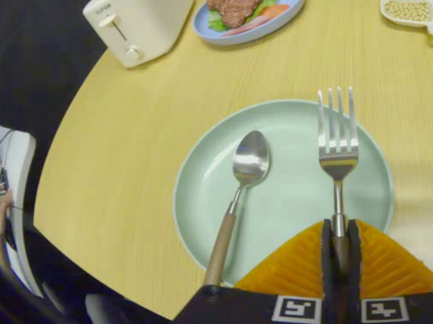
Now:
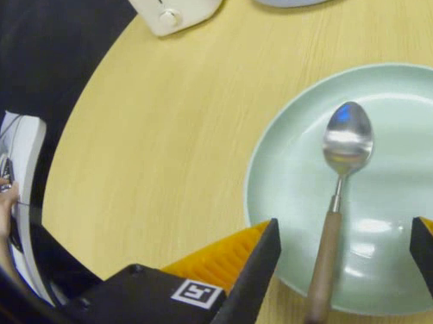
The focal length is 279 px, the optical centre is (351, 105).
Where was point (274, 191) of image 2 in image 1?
[197, 198]
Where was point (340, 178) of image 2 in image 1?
[239, 189]
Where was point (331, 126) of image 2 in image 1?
[239, 150]
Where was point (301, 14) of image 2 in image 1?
[237, 50]
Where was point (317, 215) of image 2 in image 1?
[220, 217]
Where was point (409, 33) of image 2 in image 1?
[320, 67]
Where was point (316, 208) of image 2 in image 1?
[221, 212]
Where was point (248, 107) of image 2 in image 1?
[187, 133]
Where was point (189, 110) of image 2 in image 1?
[146, 134]
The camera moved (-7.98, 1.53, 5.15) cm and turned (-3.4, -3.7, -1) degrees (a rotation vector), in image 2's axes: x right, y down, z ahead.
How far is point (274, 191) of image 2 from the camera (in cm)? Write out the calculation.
Match in image 1: (197, 198)
Lens distortion: too large to triangulate
Depth by eye ≈ 19.0 cm
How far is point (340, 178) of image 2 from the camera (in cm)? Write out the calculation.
Match in image 1: (239, 189)
Lens distortion: too large to triangulate
Depth by eye ≈ 19.6 cm
